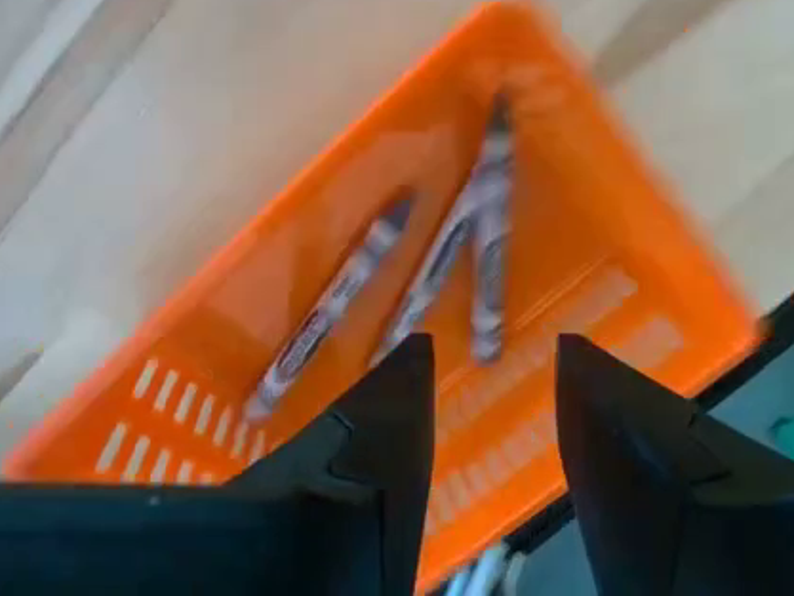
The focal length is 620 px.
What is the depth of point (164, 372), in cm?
18.9
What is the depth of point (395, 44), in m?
0.168
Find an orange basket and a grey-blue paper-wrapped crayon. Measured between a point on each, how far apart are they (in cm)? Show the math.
Orange basket: pixel (615, 278), depth ≈ 20.1 cm
Grey-blue paper-wrapped crayon: pixel (383, 235), depth ≈ 18.8 cm
Offset in the image plane ≈ 7.6 cm
Depth offset = 20.1 - 18.8 = 1.3 cm
Distance = √(offset in the image plane² + depth offset²) = √(7.6² + 1.3²) = 7.7 cm
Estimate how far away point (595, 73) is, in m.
0.183
